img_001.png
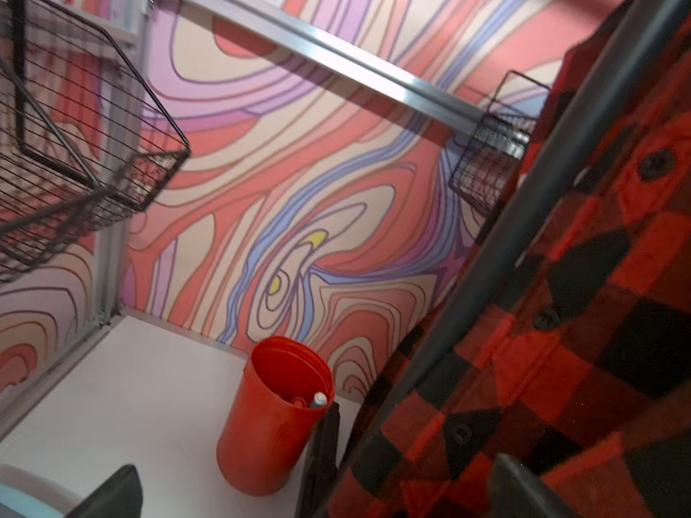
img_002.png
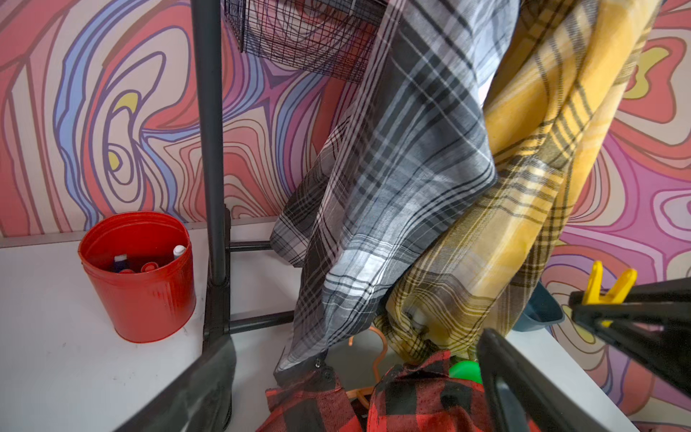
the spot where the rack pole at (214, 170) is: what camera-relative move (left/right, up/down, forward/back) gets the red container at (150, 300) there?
Right 9.5 centimetres; up 15.1 centimetres; back 2.4 centimetres
